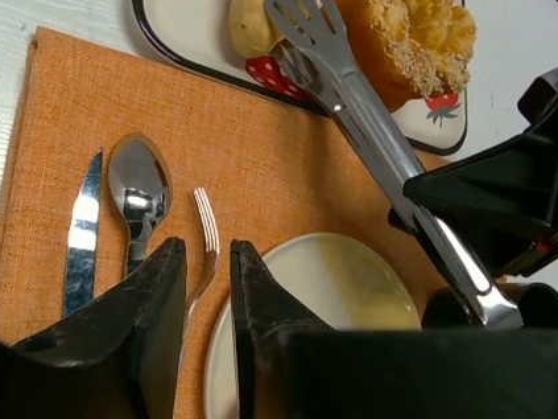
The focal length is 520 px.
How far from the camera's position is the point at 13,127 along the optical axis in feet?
0.921

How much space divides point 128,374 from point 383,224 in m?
0.389

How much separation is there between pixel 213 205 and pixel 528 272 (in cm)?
20.6

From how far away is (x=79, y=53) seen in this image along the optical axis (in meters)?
0.294

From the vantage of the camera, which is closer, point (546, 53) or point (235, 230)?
point (235, 230)

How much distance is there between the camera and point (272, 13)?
0.353 meters

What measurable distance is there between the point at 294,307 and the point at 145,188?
23.9cm

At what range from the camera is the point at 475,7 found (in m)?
0.603

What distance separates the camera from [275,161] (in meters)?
0.383

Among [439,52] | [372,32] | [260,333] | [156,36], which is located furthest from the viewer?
[439,52]

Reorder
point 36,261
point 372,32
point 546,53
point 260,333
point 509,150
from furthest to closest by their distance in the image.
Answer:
point 546,53 → point 372,32 → point 509,150 → point 36,261 → point 260,333

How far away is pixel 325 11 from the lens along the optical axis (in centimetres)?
35.4

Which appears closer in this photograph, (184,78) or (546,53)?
(184,78)

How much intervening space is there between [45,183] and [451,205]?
22.8 centimetres

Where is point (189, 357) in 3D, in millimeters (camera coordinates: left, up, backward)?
(57, -93, -325)

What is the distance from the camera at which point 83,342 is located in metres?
0.073

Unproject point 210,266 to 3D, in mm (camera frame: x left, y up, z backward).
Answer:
(45, -37, -335)

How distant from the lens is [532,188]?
29.5 cm

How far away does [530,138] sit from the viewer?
1.007ft

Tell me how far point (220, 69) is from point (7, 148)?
15.9 cm

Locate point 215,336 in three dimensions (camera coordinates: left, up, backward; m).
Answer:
(0.041, -0.080, -0.330)

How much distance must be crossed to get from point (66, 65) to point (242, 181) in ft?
0.458

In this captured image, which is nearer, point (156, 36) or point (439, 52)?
point (156, 36)
